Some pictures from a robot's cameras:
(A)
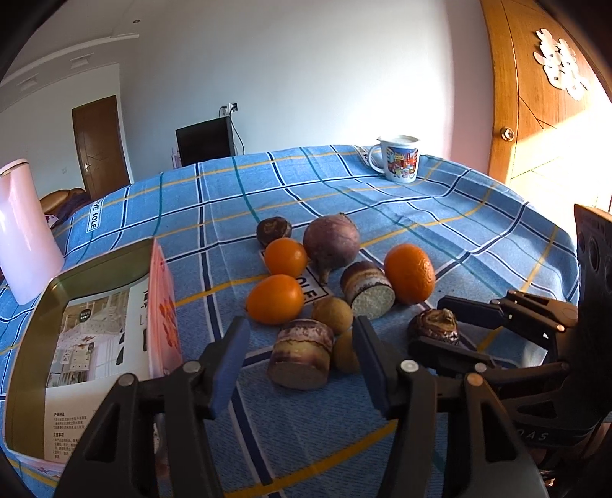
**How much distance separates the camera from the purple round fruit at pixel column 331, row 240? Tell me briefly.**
Looks like 18.7 centimeters.

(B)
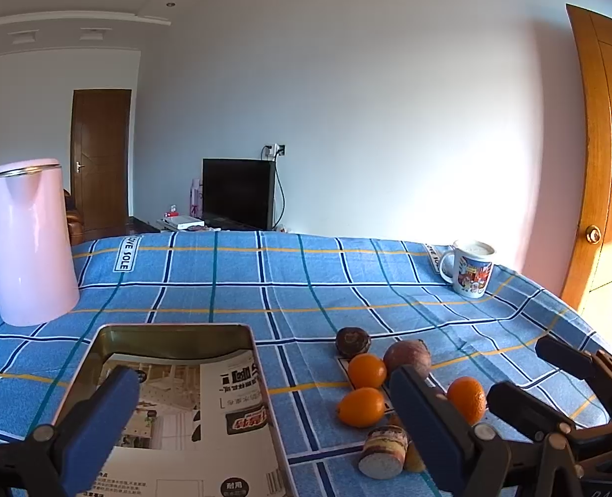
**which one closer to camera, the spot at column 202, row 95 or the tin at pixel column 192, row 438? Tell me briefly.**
The tin at pixel column 192, row 438 is nearer.

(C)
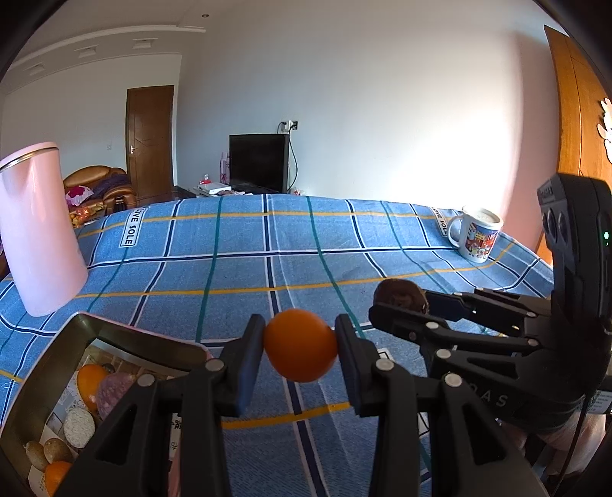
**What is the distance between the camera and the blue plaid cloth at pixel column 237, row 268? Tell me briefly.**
30.6 centimeters, roughly.

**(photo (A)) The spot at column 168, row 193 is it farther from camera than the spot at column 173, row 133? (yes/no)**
no

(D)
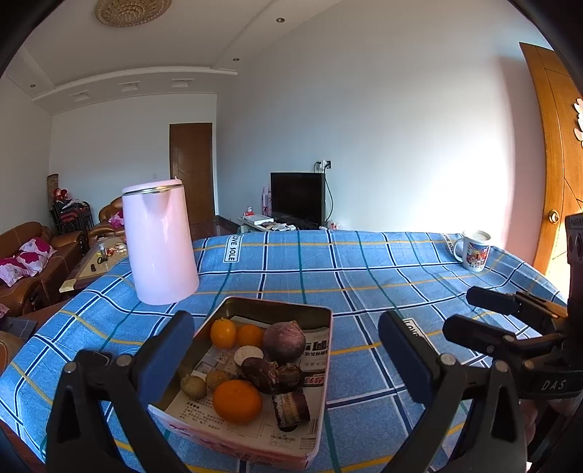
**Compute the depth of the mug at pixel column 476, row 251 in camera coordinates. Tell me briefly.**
About 42.6 centimeters from the camera.

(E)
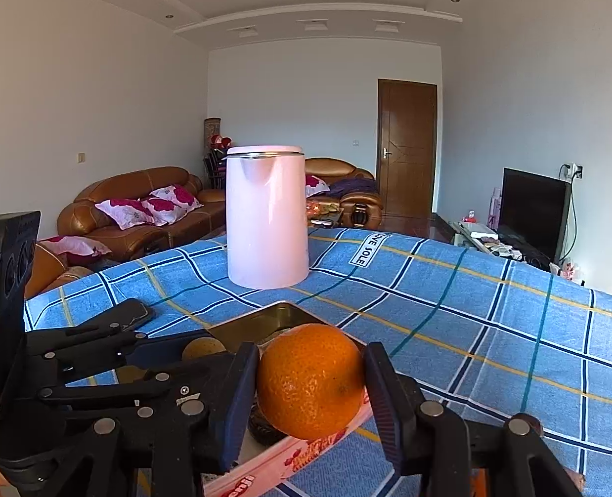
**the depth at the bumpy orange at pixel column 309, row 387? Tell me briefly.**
Close to 9.6 centimeters.

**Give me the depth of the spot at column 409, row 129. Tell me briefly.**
It's roughly 402.8 centimeters from the lens.

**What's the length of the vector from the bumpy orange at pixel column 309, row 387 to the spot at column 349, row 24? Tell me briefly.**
About 443.2 centimeters.

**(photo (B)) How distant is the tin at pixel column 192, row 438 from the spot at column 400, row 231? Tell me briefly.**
About 140.2 centimeters apart.

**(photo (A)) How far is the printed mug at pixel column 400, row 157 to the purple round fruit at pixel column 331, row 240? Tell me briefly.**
About 35.9 centimeters, straight-line.

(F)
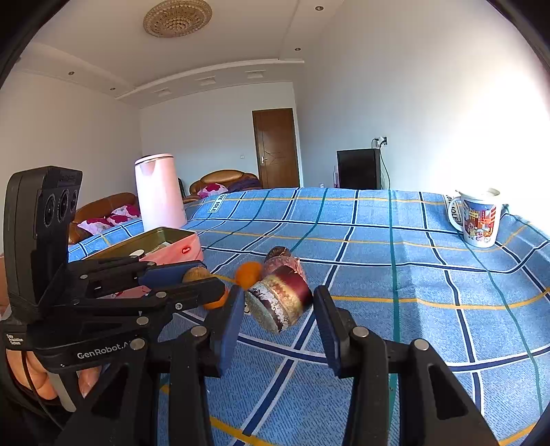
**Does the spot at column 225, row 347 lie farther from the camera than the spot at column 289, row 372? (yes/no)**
no

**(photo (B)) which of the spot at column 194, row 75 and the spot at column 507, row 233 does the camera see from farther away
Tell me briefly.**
Looks like the spot at column 194, row 75.

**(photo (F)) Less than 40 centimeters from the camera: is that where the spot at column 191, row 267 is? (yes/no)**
yes

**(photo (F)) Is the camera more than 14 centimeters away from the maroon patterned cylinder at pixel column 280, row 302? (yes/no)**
no

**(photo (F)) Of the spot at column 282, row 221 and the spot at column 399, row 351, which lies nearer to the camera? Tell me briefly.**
Going with the spot at column 399, row 351.

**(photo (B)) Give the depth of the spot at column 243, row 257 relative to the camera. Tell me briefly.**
Close to 51.1 centimeters.

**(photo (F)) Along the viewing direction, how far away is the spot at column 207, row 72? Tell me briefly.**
Close to 283.9 centimeters.

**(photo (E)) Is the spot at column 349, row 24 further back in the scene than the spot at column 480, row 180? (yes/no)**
yes

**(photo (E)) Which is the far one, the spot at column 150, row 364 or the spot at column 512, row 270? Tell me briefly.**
The spot at column 512, row 270 sits farther back.

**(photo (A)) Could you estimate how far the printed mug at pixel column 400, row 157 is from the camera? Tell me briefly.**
Roughly 42.2 centimeters from the viewpoint.

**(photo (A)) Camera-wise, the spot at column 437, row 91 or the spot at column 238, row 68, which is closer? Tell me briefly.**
the spot at column 437, row 91

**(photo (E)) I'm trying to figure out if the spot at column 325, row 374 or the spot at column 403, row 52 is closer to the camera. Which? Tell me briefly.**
That would be the spot at column 325, row 374.

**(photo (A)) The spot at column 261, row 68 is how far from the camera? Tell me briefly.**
Estimated at 117.2 centimeters.

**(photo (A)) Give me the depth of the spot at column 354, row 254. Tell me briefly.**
About 19.5 centimeters.

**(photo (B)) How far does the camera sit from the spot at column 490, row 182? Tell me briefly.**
112.0 centimeters.

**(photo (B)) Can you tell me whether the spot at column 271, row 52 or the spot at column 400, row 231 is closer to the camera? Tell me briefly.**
The closer one is the spot at column 400, row 231.

